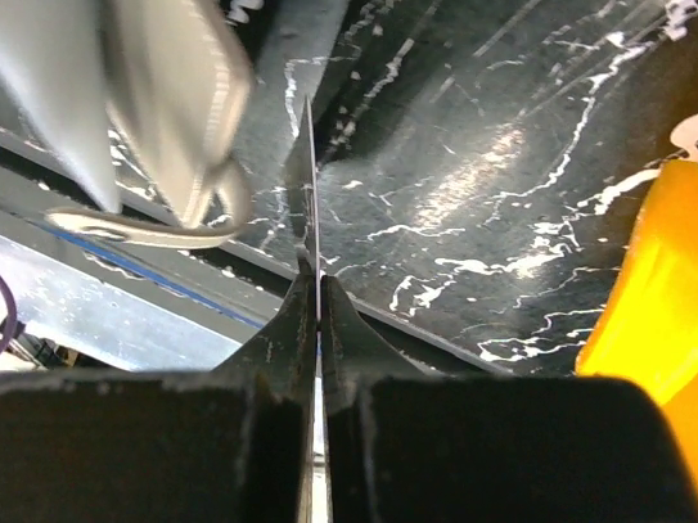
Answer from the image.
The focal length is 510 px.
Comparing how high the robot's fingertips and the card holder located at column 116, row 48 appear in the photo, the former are lower.
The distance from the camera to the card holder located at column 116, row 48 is 12.8 centimetres.
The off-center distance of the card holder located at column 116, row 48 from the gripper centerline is 5.2 centimetres to the left.
